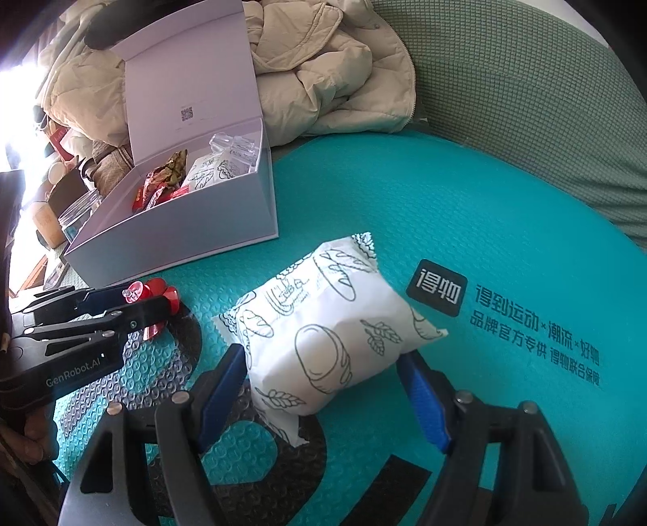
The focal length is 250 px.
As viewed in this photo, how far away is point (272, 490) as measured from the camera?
9.0 cm

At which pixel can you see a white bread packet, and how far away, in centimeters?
(323, 327), 8.3 centimeters

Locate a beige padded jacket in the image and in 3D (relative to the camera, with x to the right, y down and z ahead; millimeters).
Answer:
(323, 73), at (4, -300, 268)

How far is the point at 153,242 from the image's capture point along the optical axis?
17.0 cm

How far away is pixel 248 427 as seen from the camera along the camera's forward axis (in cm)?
11.2

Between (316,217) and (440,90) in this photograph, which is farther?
(440,90)

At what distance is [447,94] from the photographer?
29.0 cm

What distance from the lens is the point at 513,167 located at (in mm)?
265

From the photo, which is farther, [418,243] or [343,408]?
[418,243]

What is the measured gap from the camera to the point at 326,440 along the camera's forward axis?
10.6 cm

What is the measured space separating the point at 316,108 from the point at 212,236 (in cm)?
25.1

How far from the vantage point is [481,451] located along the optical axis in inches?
1.65

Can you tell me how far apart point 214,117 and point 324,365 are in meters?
0.37

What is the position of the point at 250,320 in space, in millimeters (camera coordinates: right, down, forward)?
(-31, 17, 103)

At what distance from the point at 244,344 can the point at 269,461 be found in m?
0.07

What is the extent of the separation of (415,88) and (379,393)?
1.536 ft

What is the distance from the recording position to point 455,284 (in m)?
0.15

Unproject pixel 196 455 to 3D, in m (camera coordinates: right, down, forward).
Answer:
(-0.032, 0.045, 0.047)

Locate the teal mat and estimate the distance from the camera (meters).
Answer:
(445, 210), 0.206 meters
